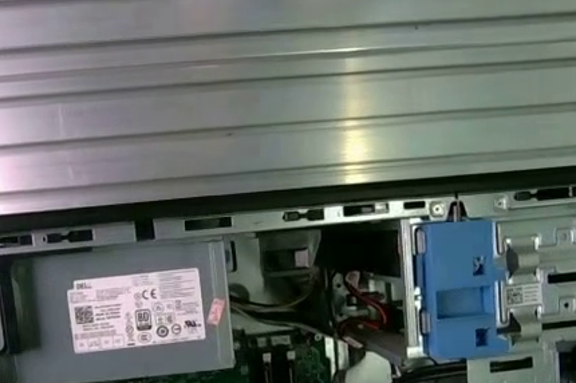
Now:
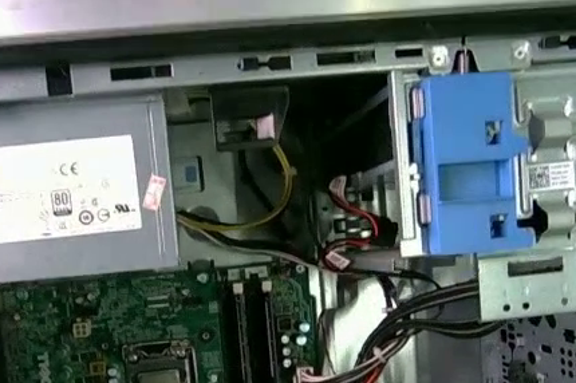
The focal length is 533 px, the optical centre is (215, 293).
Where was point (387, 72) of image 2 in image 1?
[397, 219]
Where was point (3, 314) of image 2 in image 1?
hidden
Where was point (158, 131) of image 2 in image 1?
[219, 265]
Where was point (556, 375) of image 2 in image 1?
out of view
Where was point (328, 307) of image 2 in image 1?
[341, 368]
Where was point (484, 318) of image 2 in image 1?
out of view
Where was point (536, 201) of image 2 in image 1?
[512, 314]
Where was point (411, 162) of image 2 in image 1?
[416, 286]
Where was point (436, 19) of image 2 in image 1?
[435, 181]
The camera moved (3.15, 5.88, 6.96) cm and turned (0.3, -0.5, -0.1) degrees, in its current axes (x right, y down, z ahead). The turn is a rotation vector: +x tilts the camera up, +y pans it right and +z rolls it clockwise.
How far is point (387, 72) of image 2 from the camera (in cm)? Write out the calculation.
Same point in image 1: (397, 219)
Lens distortion: small
With the camera's turn undone = (397, 219) rotated by (-0.3, 0.5, 0.1) degrees = (402, 222)
Disparity in y = 222 − 72 = 150 px
Pixels from centre = 222 − 293 = -71 px
Depth = (focal length × move down − pixels from centre × move ahead) ÷ disparity = (533 × 5.88 − (-71) × 6.96) ÷ 150 = (3134.04 − (-494.16)) ÷ 150 = 3628.2 ÷ 150 = 24.2 cm
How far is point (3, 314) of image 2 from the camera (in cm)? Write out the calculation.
Same point in image 1: hidden, so can't triangulate
Depth ≈ 38.1 cm
